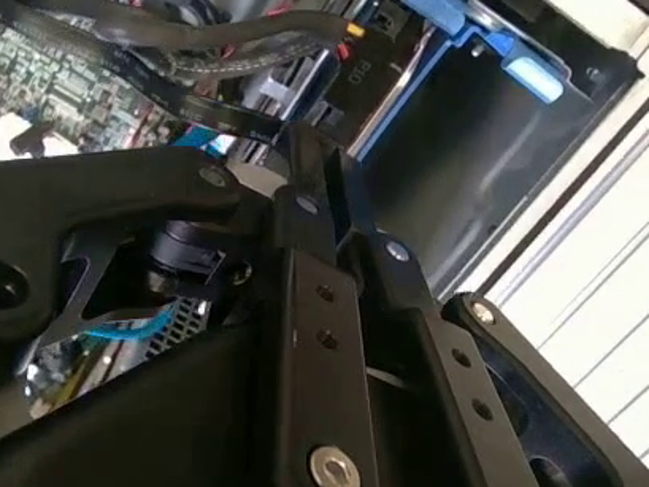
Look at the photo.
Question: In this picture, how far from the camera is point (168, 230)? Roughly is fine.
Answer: 10 cm

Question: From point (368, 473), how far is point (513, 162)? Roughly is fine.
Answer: 15 cm

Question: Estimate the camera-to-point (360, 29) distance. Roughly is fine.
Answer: 16 cm

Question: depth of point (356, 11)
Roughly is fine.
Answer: 17 cm

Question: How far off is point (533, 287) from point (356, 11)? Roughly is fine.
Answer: 26 cm

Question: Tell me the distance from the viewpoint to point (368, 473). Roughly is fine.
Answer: 7 cm

